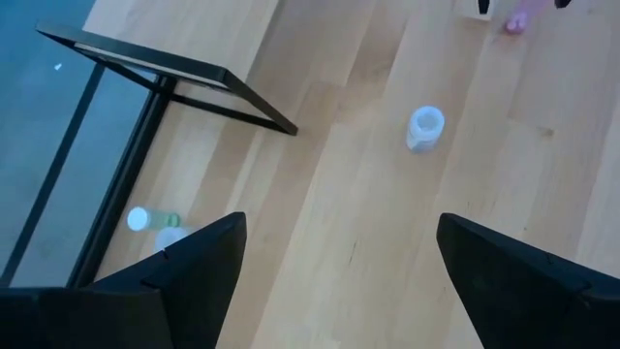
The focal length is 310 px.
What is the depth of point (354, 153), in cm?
37.7
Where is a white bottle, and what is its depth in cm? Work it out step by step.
Location: (427, 121)
Opposite edges: (409, 124), (439, 134)
Span in the image = √((439 − 409)² + (134 − 124)²) = 32 px
True span ≈ 3.1 cm
Distance = focal length × true span / span in the image = 310 × 3.1 / 32 = 30.0 cm
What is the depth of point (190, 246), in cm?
7.9
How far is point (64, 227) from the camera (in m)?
1.500
